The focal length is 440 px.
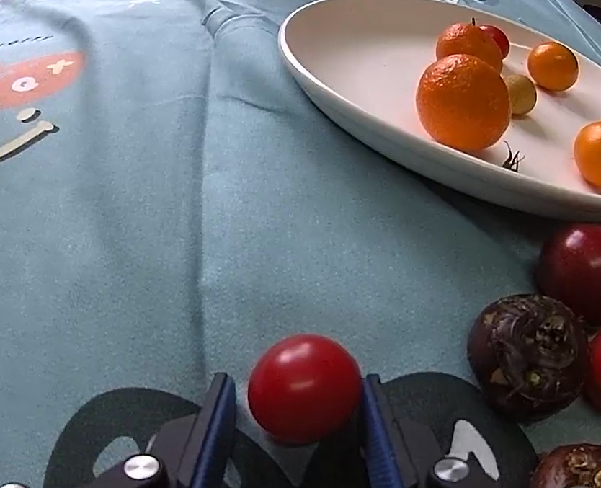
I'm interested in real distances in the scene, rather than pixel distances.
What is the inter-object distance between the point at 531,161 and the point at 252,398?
0.614ft

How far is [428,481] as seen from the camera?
0.236 ft

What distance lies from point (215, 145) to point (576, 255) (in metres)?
0.158

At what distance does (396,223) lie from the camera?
173mm

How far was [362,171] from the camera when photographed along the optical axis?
0.633 ft

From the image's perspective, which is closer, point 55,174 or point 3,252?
point 3,252

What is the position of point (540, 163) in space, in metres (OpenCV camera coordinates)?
(0.127, -0.044, 0.208)

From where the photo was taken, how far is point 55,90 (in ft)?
0.741

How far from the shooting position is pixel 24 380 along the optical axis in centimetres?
11.4

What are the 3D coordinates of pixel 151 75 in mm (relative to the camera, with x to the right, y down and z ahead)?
(-88, -102, 241)

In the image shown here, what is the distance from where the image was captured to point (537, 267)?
16.3 cm

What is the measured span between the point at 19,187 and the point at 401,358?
174 mm

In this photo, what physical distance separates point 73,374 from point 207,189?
92 mm

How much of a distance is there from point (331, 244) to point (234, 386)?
0.228ft

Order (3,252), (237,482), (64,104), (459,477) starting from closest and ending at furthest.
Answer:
(459,477)
(237,482)
(3,252)
(64,104)

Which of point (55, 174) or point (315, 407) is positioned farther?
point (55, 174)

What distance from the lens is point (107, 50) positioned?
258mm

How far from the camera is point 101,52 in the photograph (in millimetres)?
257

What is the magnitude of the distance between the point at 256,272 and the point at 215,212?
0.034 m

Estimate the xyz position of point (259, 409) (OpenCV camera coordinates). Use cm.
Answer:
(-1.0, 4.2, 10.6)

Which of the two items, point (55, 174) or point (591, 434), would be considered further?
point (55, 174)

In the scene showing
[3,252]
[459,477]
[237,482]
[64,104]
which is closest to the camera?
[459,477]

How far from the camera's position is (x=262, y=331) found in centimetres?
13.7
